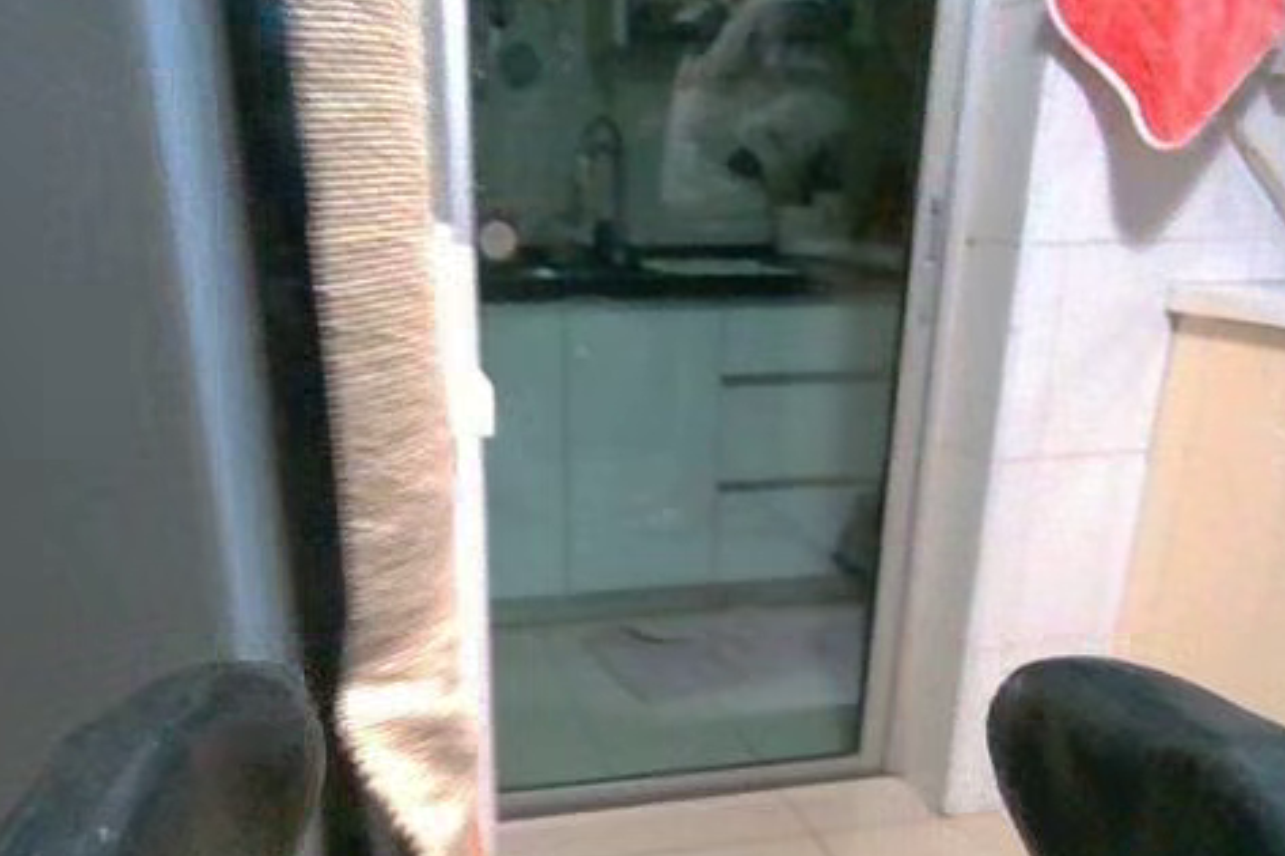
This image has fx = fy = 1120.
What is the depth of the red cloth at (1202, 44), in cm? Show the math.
Physical span ≈ 23.0 cm
Opposite edges: (1066, 44), (1283, 44)
Apparent span = 1283 − 1066 = 217 px
Depth = focal length × physical span ÷ apparent span = 1120 × 23.0 ÷ 217 = 118.7 cm
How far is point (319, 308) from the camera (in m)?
0.204
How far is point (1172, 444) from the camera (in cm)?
134.2
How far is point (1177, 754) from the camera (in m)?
0.073
